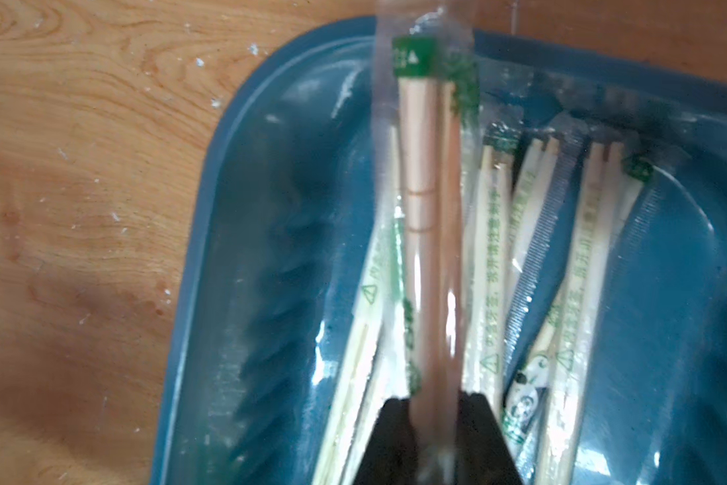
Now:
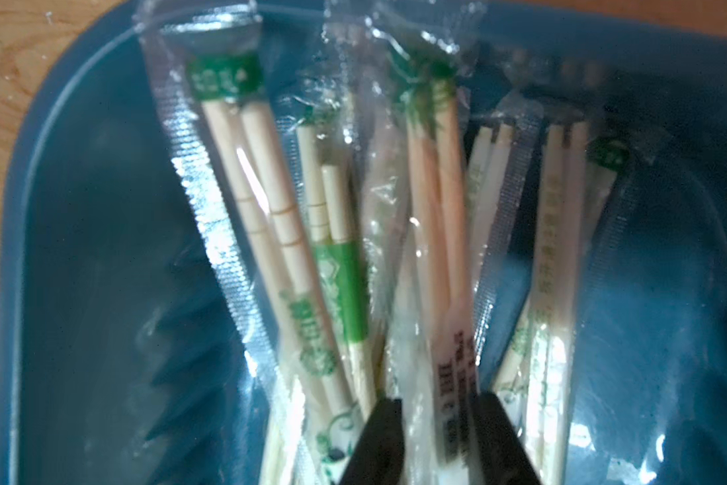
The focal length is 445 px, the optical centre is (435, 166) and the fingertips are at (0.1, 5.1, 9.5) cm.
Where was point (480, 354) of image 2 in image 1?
[520, 326]
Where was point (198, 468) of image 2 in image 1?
[277, 406]
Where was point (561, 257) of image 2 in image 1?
[594, 248]
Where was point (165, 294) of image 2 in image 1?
[263, 256]
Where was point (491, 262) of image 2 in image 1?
[536, 248]
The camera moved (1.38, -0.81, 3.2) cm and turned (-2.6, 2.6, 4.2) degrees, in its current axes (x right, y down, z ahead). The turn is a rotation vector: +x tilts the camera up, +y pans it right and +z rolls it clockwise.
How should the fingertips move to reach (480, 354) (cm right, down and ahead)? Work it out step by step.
In image 1: (520, 326)
Lens distortion: small
With the camera's turn undone = (520, 326) rotated by (2.6, -2.6, -4.2) degrees = (509, 297)
Shift in y = 297 - 354 = -57 px
Pixels from centre = 297 - 166 = 131 px
Depth = (focal length * move down - pixels from centre * move ahead) / shift = (445 * (-0.81) - 131 * 3.2) / (-57) = (-360.45 - 419.2) / (-57) = -779.65 / (-57) = 13.7 cm
Right of the camera ≈ 1.4 cm
Down from the camera ≈ 5.4 cm
From the fingertips = (right, down, depth) - fingertips = (1.4, 5.4, 13.7) - (0.1, 5.1, 9.5) = (1.3, 0.3, 4.2) cm
Between the fingers? no
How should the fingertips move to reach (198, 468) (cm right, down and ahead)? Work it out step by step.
In image 1: (277, 406)
Lens distortion: small
With the camera's turn undone = (277, 406) rotated by (2.6, -2.6, -4.2) degrees = (275, 396)
Shift in x = 275 - 198 = 77 px
Pixels from centre = 275 - 435 = -160 px
Depth = (focal length * move right - pixels from centre * move ahead) / shift = (445 * 1.38 - (-160) * 3.2) / 77 = (614.1 - (-512)) / 77 = 1126.1 / 77 = 14.6 cm
Right of the camera ≈ -7.7 cm
Down from the camera ≈ 9.2 cm
From the fingertips = (right, down, depth) - fingertips = (-7.7, 9.2, 14.6) - (0.1, 5.1, 9.5) = (-7.8, 4.1, 5.1) cm
Between the fingers? no
